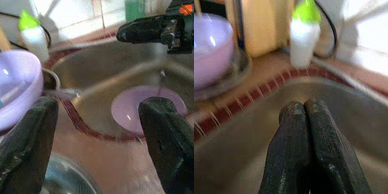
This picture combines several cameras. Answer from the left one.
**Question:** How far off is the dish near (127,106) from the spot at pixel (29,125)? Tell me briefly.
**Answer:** The distance is about 34.7 cm.

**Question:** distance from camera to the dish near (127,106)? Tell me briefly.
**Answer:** About 40.0 cm.

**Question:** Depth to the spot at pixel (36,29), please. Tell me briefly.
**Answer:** Approximately 34.7 cm.

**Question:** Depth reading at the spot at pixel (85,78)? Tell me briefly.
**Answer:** Estimated at 46.3 cm.

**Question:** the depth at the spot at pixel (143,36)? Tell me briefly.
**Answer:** Its depth is about 22.9 cm.

